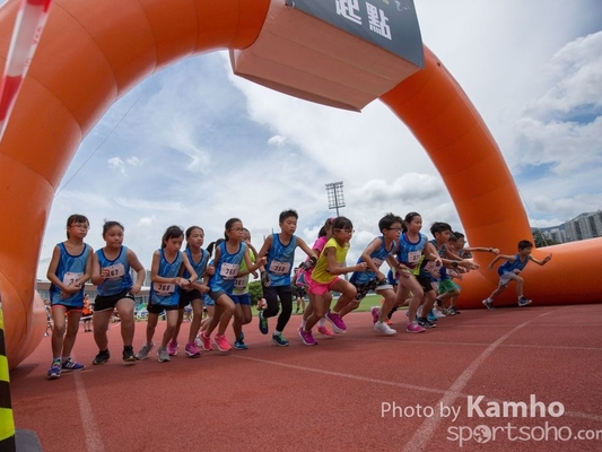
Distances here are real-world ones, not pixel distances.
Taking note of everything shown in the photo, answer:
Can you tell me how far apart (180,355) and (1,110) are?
4865 millimetres

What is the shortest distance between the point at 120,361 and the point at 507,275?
768 centimetres

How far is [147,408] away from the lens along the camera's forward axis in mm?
2619

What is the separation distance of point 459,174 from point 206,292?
6.21 metres

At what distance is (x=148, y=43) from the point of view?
14.8ft

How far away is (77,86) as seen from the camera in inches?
154

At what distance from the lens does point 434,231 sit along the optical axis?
7389mm

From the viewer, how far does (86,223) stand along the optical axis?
448cm

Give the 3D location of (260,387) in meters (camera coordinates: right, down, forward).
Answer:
(-0.32, 1.27, 3.00)

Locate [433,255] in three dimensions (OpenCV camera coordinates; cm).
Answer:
(203, 46, 592)

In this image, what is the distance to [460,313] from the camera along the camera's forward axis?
28.5 feet

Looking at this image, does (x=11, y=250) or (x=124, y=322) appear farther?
(x=124, y=322)

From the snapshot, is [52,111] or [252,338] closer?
[52,111]

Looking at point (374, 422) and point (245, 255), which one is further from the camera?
point (245, 255)

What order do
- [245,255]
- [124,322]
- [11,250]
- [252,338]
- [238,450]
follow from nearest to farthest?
1. [238,450]
2. [11,250]
3. [124,322]
4. [245,255]
5. [252,338]

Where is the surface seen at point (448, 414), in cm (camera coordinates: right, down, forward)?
(82, 104, 213)

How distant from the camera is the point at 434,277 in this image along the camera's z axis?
22.4ft

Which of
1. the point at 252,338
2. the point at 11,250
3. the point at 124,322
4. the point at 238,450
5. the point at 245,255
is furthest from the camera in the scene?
the point at 252,338

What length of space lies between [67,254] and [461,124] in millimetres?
7382

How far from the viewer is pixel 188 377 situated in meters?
3.55

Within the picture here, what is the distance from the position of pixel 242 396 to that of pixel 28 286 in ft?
7.79

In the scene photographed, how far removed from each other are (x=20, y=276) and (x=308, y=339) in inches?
138

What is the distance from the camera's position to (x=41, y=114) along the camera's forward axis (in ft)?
11.9
